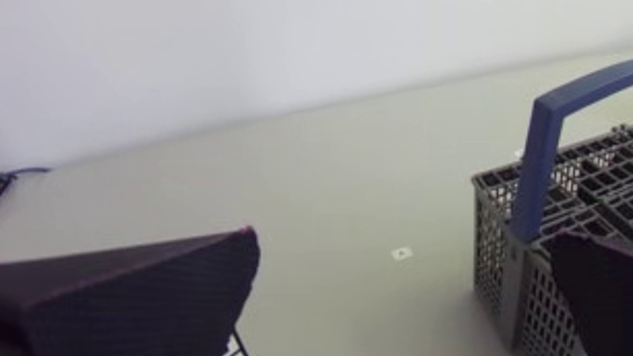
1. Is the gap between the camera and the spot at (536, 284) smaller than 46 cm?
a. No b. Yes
b
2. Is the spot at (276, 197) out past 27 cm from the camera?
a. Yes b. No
a
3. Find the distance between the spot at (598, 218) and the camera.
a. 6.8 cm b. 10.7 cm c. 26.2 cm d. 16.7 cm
c
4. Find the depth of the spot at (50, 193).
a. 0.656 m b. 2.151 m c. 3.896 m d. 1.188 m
a
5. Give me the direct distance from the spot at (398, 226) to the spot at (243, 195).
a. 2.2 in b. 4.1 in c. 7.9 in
c
